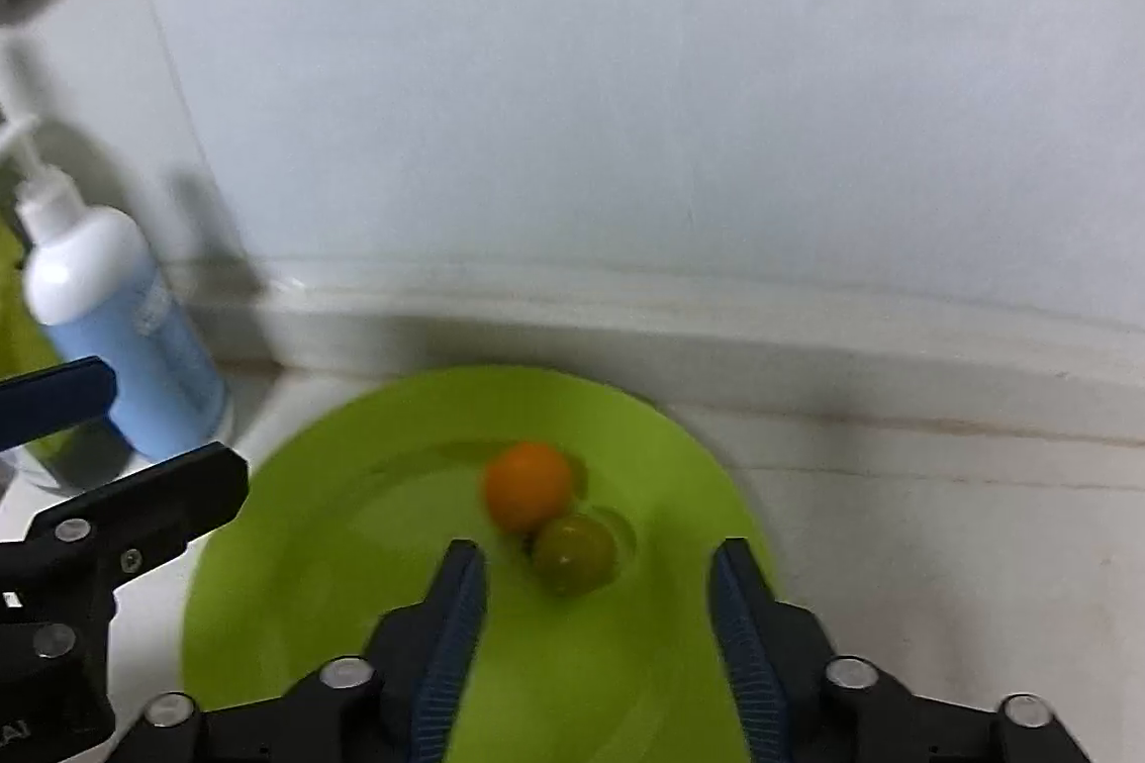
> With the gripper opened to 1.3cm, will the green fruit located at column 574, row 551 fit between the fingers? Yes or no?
no
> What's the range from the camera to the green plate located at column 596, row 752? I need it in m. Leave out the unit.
0.174
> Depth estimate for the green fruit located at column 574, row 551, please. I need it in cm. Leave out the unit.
20.4
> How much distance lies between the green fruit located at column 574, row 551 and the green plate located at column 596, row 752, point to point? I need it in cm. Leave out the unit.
6.8
